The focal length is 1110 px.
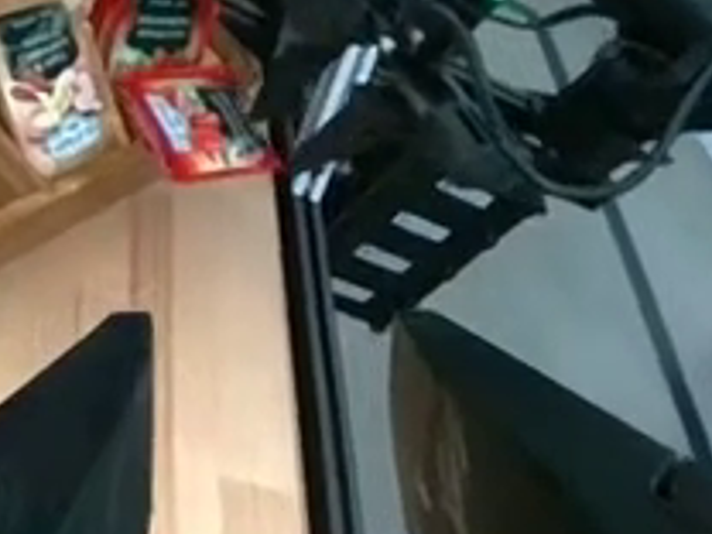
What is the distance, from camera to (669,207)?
3124 millimetres

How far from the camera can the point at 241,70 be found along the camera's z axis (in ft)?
1.868

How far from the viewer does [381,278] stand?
86.0cm

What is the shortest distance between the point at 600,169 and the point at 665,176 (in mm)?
2507

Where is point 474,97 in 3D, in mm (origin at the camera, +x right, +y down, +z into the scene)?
(50, -77, 512)

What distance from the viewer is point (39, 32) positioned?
463 millimetres

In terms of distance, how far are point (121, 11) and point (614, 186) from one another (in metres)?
0.441

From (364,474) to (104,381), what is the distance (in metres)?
0.474

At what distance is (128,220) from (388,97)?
0.141 metres

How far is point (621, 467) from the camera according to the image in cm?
7.9

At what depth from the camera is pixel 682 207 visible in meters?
3.172

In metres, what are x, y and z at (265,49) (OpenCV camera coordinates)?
(-0.059, -0.138, 0.699)

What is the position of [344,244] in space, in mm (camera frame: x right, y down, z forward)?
(-12, -17, 823)

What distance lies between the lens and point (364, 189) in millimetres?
789

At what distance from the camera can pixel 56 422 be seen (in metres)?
0.077

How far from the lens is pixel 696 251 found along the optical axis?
3068mm
